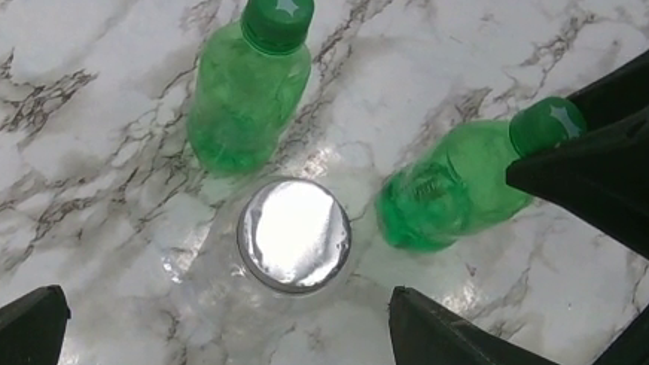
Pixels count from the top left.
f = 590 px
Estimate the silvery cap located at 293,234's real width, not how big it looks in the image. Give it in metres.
0.051m

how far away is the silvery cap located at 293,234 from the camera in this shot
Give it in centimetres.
26.3cm

